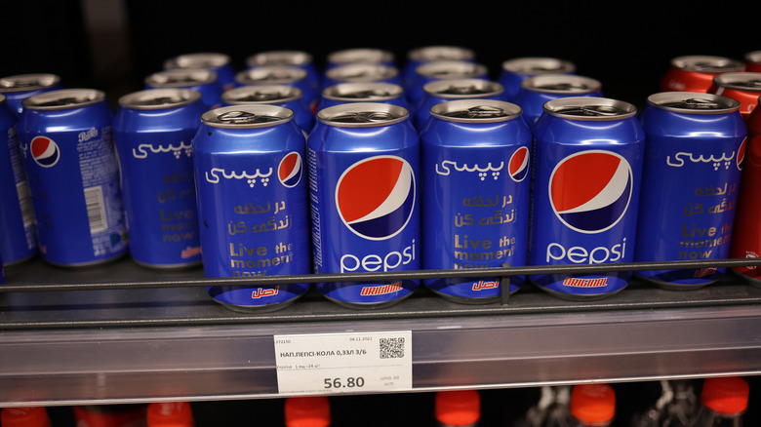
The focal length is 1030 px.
distance from the red can @ (697, 72) to the aluminum can top @ (693, 102) (metres): 0.12
depth diff the red can @ (697, 72) - pixel (351, 319) (metres): 0.13
closer to camera (pixel (460, 35) vs the aluminum can top @ (693, 102)): aluminum can top @ (693, 102)
the blue aluminum can @ (252, 203) distance to camera (metres): 0.58
pixel (349, 150) z-depth (metres): 0.57
d(the silver can lid @ (589, 108), the price tag @ (343, 363)) (metres): 0.21
the price tag @ (343, 363) depth from viewpoint (metres): 0.59
